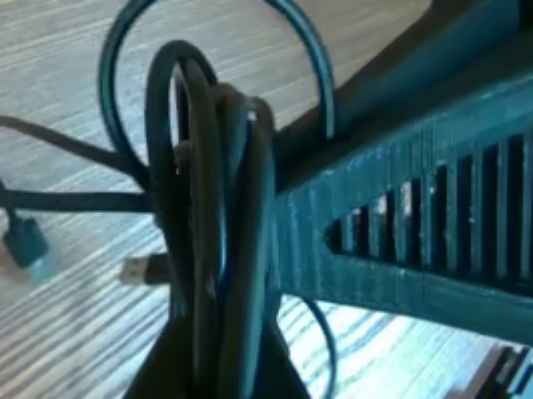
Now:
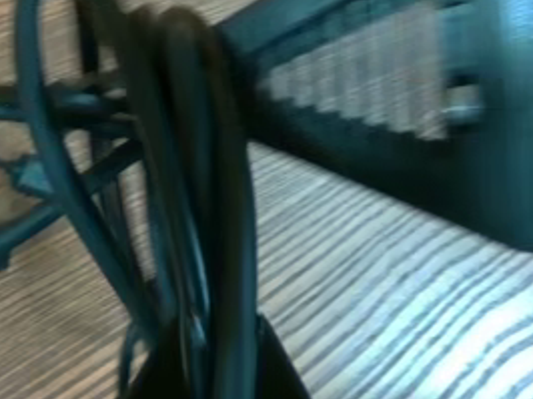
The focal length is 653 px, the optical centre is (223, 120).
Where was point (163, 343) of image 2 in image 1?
on the gripper
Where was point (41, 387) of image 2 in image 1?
out of view
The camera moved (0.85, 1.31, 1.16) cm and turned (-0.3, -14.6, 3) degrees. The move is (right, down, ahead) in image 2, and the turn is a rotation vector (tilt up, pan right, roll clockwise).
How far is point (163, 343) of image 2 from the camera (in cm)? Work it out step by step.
In image 1: it moves with the camera, so can't triangulate
Depth by eye ≈ 8.1 cm
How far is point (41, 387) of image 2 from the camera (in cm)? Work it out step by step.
In image 1: out of view, so can't triangulate
Depth by eye ≈ 23.5 cm
